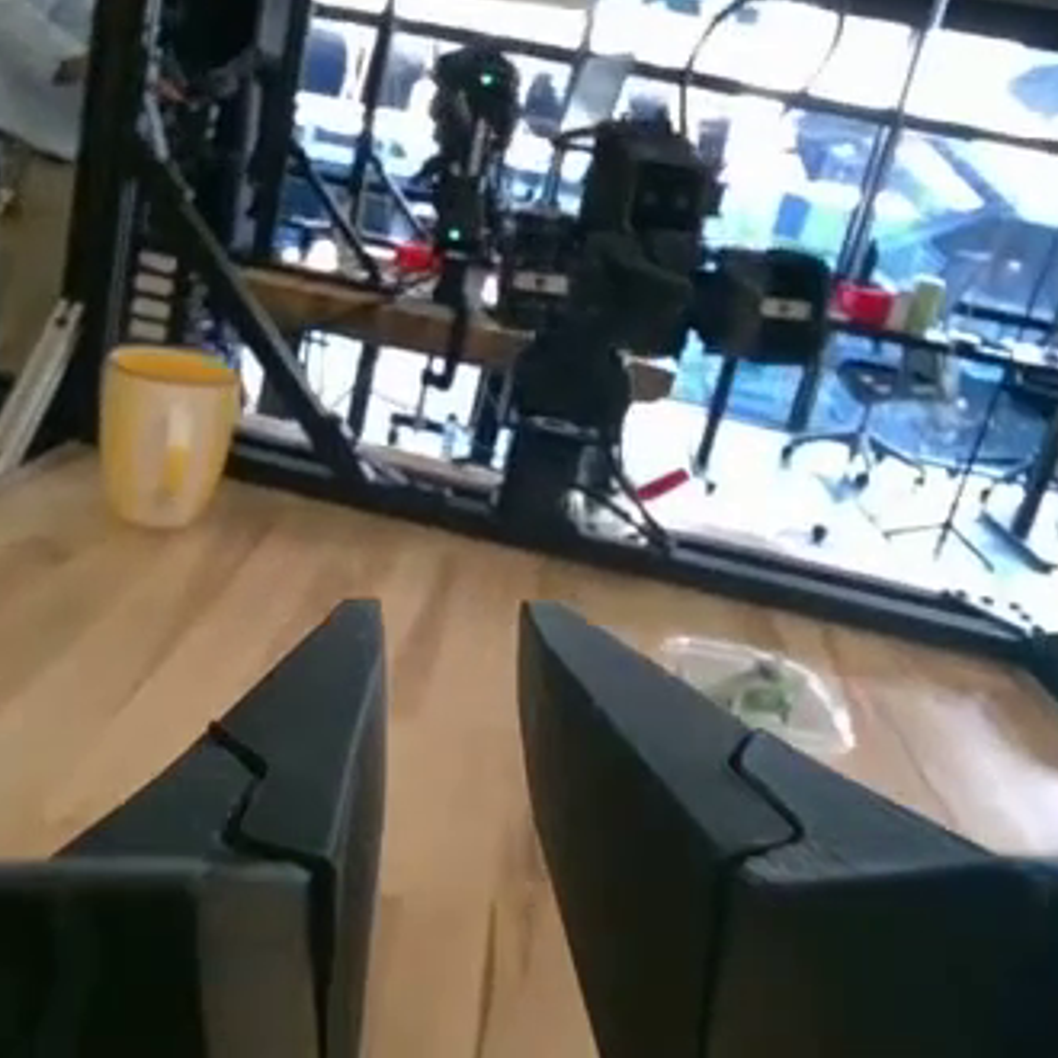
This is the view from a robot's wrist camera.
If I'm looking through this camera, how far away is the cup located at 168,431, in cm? 64.0 cm
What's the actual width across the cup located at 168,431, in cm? 8.2 cm
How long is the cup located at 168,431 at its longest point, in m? 0.118 m
